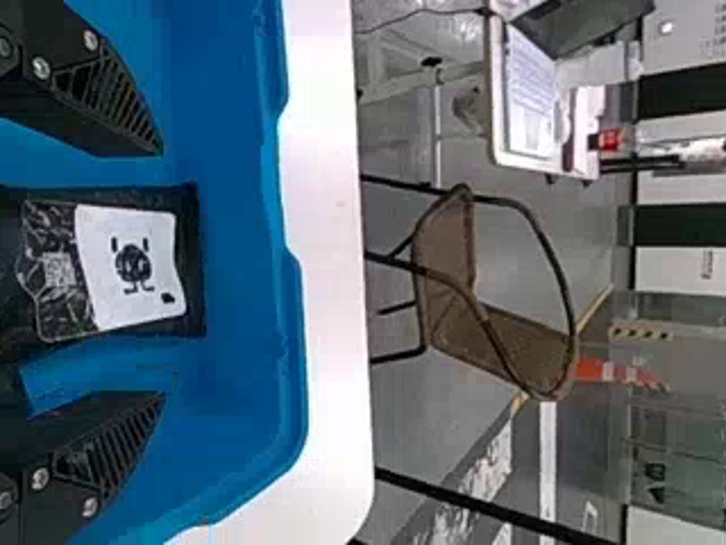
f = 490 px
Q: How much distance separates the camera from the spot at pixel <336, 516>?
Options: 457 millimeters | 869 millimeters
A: 457 millimeters
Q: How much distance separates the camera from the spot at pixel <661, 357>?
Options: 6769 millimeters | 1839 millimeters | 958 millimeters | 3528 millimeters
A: 6769 millimeters
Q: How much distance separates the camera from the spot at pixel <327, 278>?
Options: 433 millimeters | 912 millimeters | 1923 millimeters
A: 433 millimeters
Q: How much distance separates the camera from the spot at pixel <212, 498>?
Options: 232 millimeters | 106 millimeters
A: 232 millimeters
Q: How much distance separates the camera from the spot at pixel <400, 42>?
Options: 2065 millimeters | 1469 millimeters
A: 2065 millimeters
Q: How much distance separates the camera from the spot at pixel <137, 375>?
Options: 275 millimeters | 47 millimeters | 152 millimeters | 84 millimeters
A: 275 millimeters
